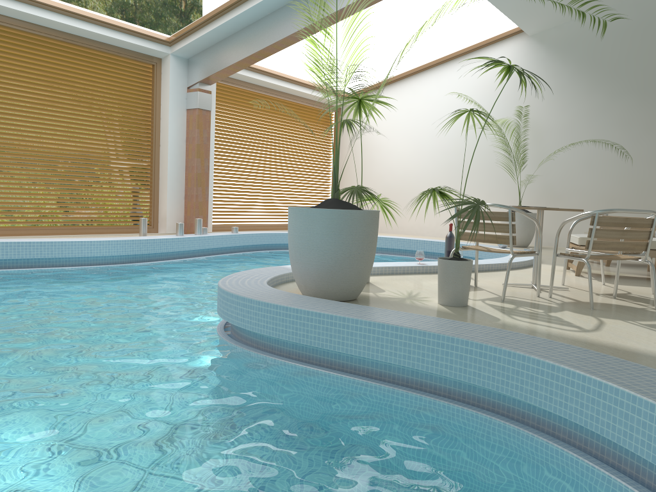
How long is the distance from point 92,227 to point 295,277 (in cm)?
608

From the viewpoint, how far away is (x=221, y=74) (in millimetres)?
9616

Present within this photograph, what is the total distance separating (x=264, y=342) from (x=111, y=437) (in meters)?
1.45

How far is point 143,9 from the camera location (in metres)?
19.2

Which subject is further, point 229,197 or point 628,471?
point 229,197

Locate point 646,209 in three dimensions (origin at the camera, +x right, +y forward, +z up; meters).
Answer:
(5.72, 10.19, 0.66)

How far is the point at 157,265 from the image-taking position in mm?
7577

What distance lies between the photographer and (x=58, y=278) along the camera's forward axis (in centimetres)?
607

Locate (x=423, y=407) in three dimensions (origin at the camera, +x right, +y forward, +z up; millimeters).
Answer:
(451, 2696, -764)

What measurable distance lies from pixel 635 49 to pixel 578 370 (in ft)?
32.9

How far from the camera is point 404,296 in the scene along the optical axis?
14.2ft

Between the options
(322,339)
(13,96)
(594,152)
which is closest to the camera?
(322,339)

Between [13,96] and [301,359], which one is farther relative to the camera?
[13,96]

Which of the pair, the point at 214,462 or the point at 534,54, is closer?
the point at 214,462

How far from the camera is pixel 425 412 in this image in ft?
8.60

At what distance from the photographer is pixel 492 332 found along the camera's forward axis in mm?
2838

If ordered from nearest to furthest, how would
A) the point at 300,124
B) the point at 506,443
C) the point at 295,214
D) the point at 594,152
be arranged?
the point at 506,443
the point at 295,214
the point at 594,152
the point at 300,124

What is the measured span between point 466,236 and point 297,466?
9.91ft

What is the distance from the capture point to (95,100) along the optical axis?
9098mm

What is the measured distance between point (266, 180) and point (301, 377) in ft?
31.9

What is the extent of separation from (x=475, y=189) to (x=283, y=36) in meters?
5.52

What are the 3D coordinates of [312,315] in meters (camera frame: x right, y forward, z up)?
(-0.08, 3.20, -0.39)

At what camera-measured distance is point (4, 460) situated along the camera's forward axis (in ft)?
6.53
